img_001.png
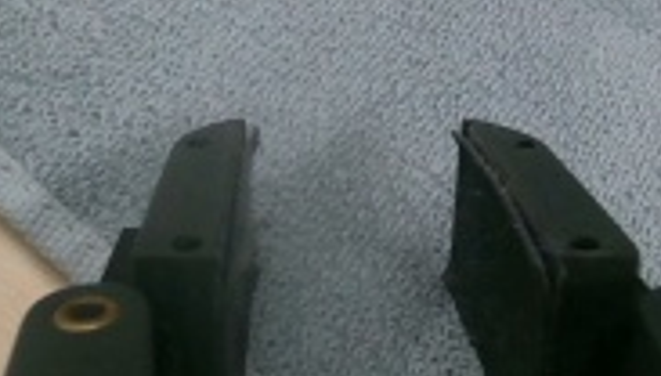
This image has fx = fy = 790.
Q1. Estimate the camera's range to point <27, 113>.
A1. Around 11.9 cm

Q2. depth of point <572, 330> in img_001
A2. Around 7.7 cm

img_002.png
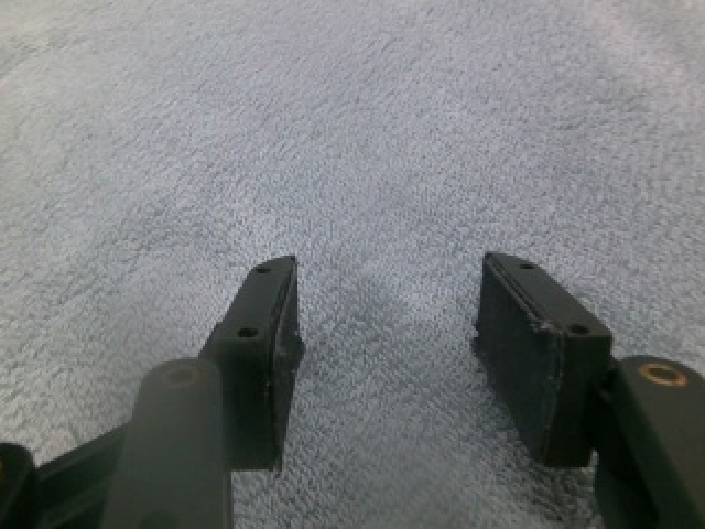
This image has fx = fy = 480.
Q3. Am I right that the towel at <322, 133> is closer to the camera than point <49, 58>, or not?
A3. Yep

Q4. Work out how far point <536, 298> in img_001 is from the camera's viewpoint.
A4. Around 7.9 cm

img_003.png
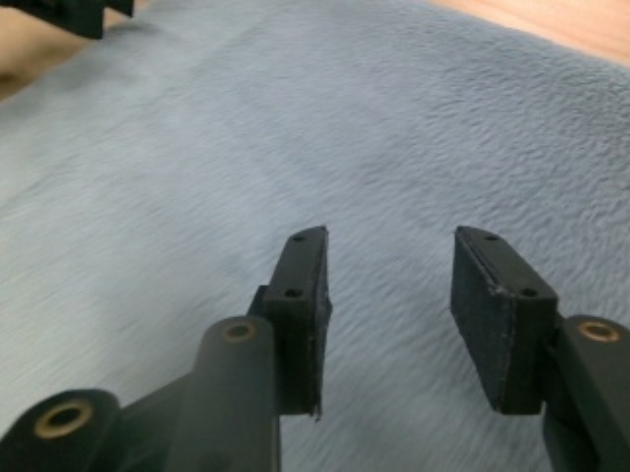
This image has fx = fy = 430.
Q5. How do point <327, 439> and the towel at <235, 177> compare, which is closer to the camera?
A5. Point <327, 439>

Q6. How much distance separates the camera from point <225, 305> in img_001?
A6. Around 7.7 cm

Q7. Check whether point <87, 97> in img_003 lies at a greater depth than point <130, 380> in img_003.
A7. Yep

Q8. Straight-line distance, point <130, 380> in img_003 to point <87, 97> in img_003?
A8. Around 20.0 cm

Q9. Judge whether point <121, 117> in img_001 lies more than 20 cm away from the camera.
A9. Nope

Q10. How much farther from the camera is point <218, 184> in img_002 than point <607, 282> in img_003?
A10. 3.4 cm

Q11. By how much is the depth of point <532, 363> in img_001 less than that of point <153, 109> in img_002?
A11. 10.2 cm

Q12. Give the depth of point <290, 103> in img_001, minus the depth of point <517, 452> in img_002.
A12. 4.8 cm

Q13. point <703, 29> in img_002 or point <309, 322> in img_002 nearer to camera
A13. Point <309, 322> in img_002

